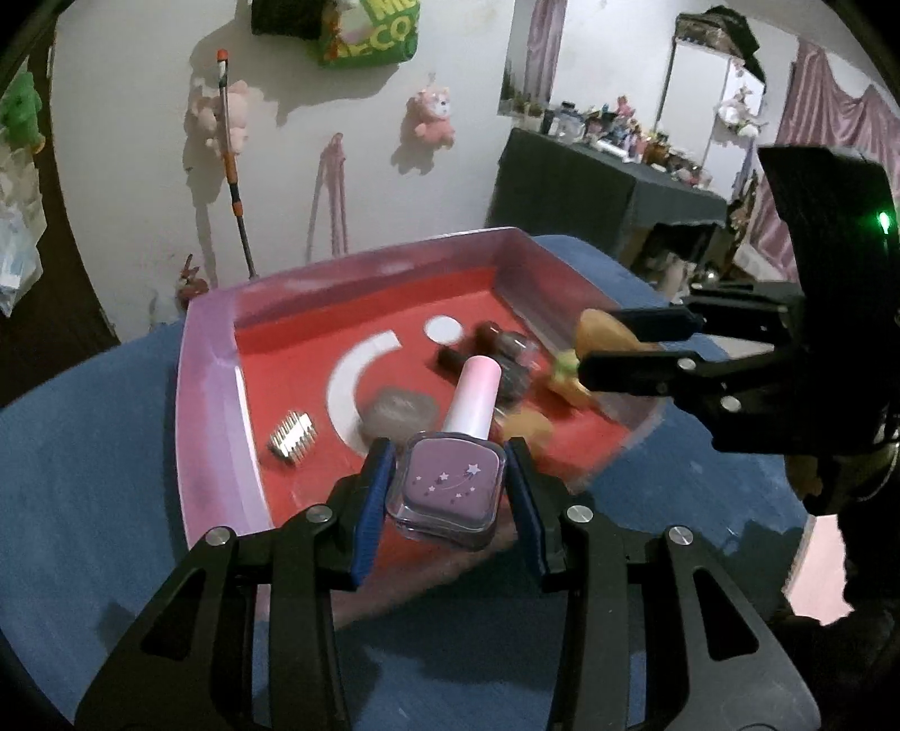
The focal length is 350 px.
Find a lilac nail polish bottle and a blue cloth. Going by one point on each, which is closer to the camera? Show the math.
Lilac nail polish bottle: pixel (448, 483), depth ~ 10.2 cm
Blue cloth: pixel (470, 638), depth ~ 14.5 cm
Depths: 10.2 < 14.5
Answer: lilac nail polish bottle
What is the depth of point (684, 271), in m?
1.717
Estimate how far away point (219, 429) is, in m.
0.208
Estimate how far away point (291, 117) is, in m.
0.871
